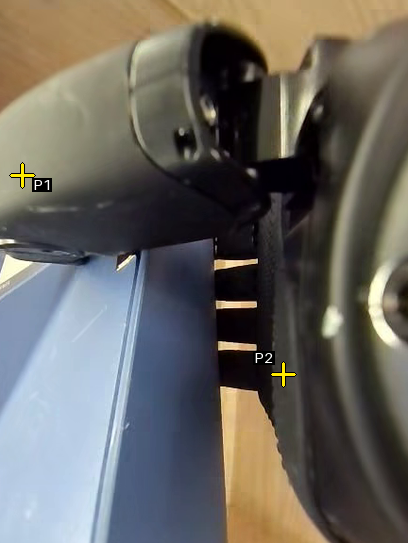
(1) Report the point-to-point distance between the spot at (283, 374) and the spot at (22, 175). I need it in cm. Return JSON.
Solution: {"result_cm": 7.0}
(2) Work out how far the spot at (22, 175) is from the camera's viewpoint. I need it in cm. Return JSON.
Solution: {"result_cm": 6.0}
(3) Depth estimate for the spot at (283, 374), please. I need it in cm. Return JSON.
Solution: {"result_cm": 6.1}
